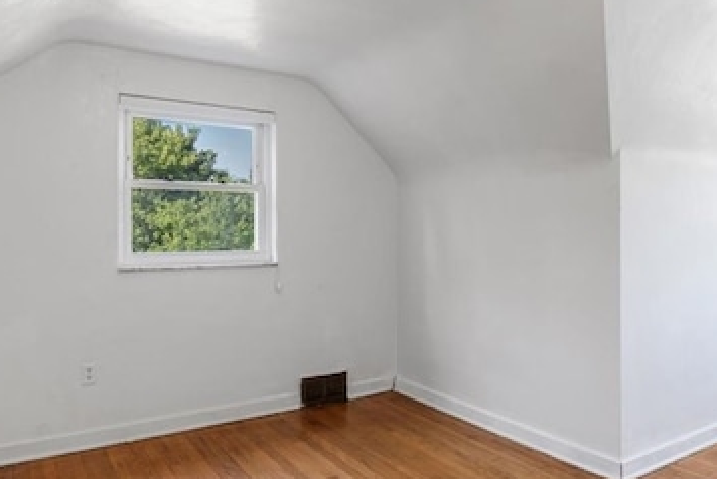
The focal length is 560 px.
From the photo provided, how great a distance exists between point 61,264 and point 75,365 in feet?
1.88

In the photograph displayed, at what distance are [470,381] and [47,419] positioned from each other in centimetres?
247

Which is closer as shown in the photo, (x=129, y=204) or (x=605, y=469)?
(x=605, y=469)

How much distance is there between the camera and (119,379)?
3386mm

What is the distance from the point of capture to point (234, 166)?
387cm

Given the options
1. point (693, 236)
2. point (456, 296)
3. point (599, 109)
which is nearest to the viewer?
point (599, 109)

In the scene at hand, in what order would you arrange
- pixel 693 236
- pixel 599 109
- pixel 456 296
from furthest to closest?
1. pixel 456 296
2. pixel 693 236
3. pixel 599 109

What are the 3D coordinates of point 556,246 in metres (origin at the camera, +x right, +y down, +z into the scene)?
(1.11, 0.04, 3.07)

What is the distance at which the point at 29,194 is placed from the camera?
317 cm

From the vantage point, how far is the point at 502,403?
3.40m

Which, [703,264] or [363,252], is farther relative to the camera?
[363,252]

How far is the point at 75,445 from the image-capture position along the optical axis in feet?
10.7

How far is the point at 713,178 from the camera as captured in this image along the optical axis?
3.24m

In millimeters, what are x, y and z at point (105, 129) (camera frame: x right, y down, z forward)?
(-1453, -636, 3370)

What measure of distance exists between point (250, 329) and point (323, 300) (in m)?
0.56

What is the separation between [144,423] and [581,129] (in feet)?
9.74

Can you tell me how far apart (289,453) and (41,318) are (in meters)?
1.54

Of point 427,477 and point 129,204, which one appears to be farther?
point 129,204

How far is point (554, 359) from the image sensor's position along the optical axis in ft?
10.1

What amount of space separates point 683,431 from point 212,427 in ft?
9.04

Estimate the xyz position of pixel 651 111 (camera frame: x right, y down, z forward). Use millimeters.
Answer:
(1445, -627, 2691)

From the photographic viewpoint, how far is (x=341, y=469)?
2.93 m

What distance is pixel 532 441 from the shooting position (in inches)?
124
